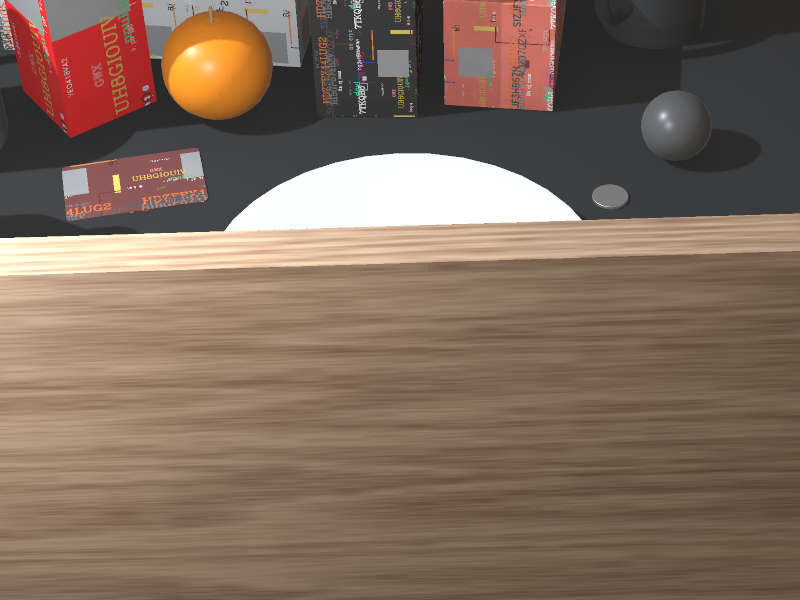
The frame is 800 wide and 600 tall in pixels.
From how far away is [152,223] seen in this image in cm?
104.6

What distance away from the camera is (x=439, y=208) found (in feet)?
3.40

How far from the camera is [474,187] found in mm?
1041

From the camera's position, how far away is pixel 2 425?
0.65m

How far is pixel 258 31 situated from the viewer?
110.0 cm

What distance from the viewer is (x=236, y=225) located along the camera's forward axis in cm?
101.5

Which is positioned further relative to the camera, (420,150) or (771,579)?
(420,150)

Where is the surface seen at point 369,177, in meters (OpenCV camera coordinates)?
(-0.018, -0.074, 1.050)

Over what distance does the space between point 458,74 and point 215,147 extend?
16.1 cm

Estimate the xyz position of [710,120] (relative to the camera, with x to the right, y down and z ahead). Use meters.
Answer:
(0.189, -0.109, 1.058)

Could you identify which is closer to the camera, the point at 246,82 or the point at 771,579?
the point at 771,579

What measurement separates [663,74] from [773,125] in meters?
0.09

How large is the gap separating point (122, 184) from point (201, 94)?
75mm

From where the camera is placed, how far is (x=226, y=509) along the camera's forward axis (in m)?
0.69

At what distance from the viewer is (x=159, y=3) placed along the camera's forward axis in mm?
1142

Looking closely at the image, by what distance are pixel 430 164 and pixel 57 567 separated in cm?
42.3

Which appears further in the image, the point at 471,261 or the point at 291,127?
the point at 291,127
